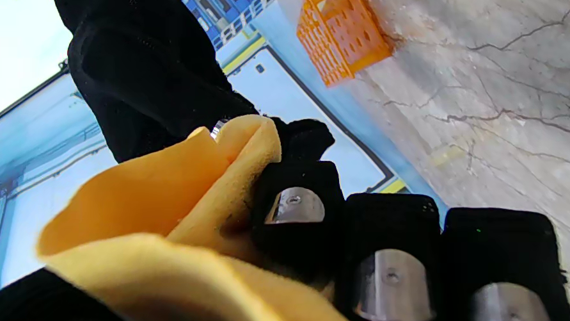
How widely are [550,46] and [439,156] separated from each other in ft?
0.841

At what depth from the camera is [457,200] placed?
0.443 m

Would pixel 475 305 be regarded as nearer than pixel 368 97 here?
Yes

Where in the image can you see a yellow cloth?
[184, 214]

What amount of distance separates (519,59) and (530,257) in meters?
0.158

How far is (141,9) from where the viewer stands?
0.169 metres

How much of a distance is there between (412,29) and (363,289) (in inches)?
10.66

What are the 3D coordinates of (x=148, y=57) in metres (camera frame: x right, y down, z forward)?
(-0.056, -0.043, 0.152)

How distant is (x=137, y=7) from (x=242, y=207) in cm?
11.8

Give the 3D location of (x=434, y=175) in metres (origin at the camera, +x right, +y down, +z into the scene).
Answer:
(0.209, 0.021, 0.471)

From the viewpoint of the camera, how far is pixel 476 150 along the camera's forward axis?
0.309m

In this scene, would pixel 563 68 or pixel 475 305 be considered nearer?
pixel 475 305

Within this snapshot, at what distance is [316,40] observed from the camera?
1.432 ft

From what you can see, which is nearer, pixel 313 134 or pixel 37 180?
pixel 313 134

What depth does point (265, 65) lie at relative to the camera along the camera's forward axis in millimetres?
857

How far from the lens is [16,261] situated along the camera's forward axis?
2.400ft

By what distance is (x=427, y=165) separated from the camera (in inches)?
18.74

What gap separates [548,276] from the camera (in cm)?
7.8
